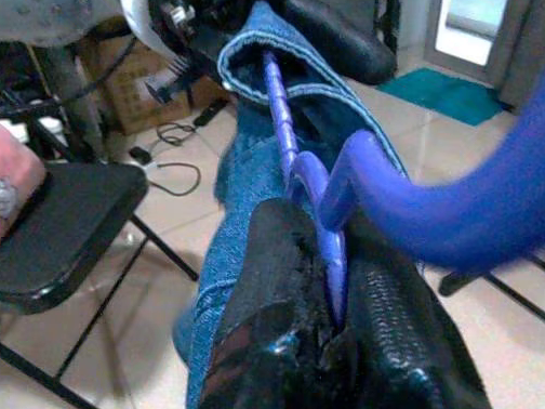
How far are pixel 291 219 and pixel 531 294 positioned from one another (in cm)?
109.3

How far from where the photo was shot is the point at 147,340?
3.356ft

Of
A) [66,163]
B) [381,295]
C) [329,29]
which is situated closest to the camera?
[381,295]

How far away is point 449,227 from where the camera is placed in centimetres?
6.0

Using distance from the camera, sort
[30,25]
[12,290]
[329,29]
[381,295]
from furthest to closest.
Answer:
[12,290], [30,25], [329,29], [381,295]

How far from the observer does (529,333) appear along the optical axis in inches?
35.92

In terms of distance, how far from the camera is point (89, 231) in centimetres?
80.7

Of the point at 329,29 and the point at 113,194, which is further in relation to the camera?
the point at 113,194

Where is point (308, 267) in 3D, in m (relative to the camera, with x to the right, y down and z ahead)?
(0.006, 0.009, 0.066)

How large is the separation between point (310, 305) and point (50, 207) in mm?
926

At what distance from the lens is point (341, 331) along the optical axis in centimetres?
6.4

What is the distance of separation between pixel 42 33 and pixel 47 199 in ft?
2.421

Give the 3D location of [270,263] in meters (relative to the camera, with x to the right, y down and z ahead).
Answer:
(0.000, 0.009, 0.067)

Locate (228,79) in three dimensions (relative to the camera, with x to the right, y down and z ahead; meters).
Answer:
(-0.016, -0.047, 0.161)

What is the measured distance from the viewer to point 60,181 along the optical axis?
3.070ft

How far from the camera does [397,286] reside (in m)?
0.062

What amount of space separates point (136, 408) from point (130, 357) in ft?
0.391

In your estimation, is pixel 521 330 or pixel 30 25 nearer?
pixel 30 25

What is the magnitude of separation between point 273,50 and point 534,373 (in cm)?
95.1

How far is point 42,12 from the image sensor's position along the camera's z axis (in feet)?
0.744

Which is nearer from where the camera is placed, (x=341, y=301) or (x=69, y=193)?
(x=341, y=301)

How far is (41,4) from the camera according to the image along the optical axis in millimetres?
223

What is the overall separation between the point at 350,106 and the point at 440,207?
91 mm
